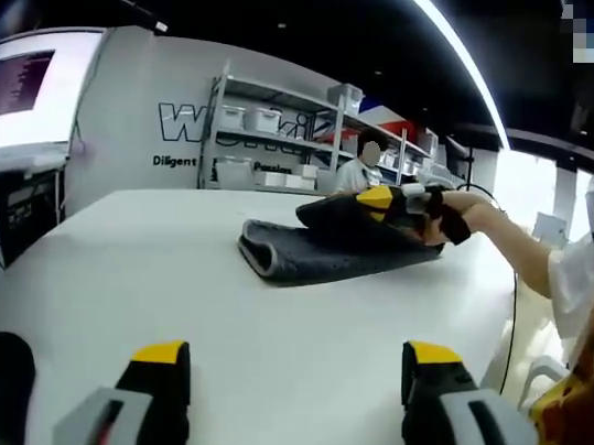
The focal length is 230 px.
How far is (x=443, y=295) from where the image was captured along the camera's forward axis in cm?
24.2

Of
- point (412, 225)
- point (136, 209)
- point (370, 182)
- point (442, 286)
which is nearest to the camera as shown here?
point (442, 286)

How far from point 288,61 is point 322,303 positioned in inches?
140.76

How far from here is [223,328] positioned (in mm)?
153

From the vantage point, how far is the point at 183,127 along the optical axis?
2312 millimetres

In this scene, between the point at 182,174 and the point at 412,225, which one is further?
the point at 182,174

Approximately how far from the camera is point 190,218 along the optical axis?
18.48 inches

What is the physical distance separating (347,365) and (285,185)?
2524 millimetres

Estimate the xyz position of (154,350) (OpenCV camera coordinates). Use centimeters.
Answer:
(-6.8, 5.8, 8.2)

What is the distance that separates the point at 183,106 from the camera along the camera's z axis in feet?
7.333

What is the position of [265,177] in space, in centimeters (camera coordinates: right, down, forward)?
(-34.8, -48.7, 248.3)

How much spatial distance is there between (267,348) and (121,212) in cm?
53.5

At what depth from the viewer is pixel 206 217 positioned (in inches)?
19.69

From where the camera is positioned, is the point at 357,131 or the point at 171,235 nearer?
the point at 171,235

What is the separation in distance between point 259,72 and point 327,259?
3.176m

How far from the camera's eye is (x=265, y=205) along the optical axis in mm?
768

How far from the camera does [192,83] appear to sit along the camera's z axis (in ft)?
7.215

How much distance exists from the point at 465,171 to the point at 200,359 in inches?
102.48

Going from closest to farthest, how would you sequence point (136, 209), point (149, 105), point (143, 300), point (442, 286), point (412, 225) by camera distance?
point (143, 300) < point (442, 286) < point (412, 225) < point (136, 209) < point (149, 105)

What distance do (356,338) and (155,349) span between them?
0.462 ft

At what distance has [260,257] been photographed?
26.0 cm

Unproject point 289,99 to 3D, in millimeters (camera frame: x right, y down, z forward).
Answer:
(-104, -1497, 2544)

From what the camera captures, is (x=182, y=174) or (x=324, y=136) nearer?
(x=182, y=174)
